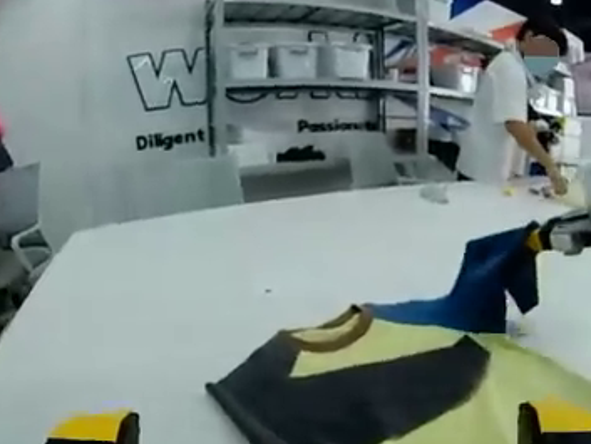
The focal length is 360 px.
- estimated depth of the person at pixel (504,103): 129.1 cm
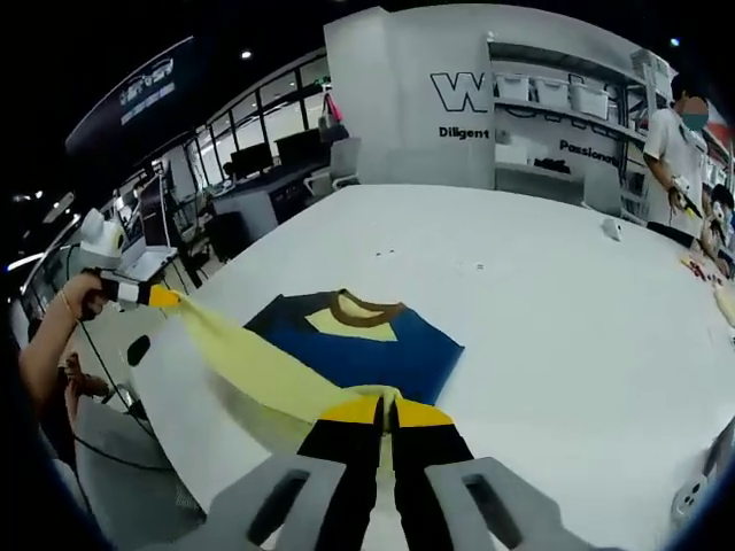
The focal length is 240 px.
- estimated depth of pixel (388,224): 68.5 cm
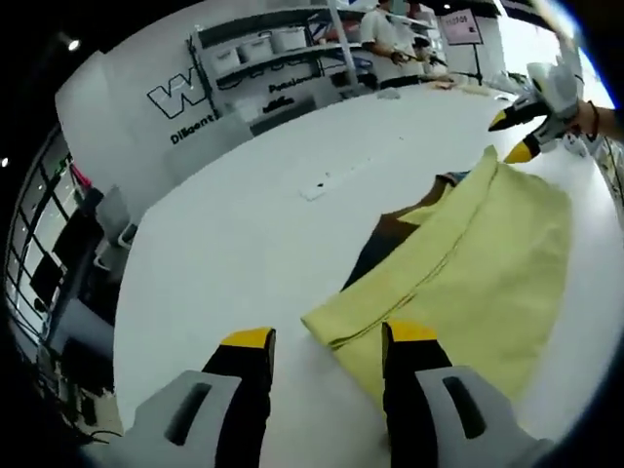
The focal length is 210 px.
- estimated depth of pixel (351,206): 30.3 cm
